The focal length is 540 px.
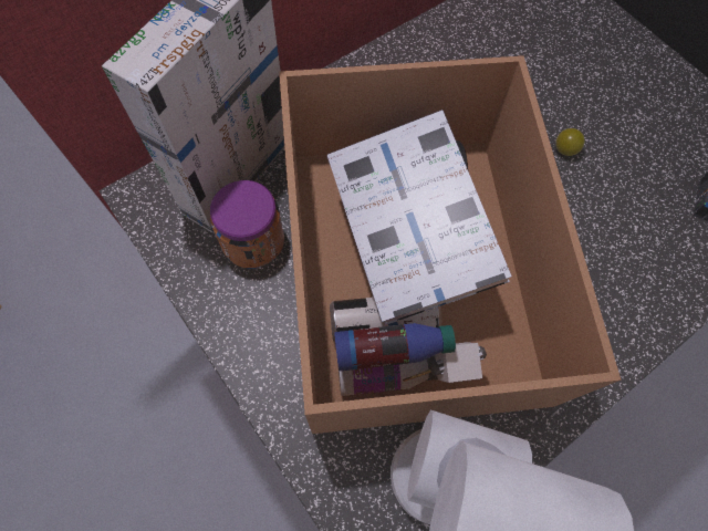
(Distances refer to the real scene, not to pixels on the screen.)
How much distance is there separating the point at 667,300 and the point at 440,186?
36.0 cm

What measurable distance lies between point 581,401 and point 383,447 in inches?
10.01

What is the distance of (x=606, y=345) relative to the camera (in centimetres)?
52.7

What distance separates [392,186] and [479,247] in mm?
128

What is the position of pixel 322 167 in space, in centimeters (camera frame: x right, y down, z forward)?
(-4.6, -14.3, 79.2)

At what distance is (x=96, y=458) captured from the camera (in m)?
1.450

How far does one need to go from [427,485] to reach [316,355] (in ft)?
0.889

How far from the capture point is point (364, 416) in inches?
21.73

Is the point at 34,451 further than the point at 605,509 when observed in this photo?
Yes

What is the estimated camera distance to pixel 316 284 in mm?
721

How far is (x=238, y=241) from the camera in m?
0.657

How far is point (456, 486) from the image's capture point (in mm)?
295

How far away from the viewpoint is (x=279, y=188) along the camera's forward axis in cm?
77.9

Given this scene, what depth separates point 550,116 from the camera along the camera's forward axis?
2.771 ft

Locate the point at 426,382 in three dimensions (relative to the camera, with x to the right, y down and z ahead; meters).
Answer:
(0.090, 0.145, 0.675)

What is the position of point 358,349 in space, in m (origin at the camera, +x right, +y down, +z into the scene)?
(0.005, 0.088, 0.574)

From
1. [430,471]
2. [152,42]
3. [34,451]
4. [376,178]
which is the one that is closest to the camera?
[430,471]

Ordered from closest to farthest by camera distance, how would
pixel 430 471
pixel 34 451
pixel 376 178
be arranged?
1. pixel 430 471
2. pixel 376 178
3. pixel 34 451

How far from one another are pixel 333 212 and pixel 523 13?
0.506m

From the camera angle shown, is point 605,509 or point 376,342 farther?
point 376,342

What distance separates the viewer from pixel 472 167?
80.0cm

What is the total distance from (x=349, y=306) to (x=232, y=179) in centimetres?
23.2
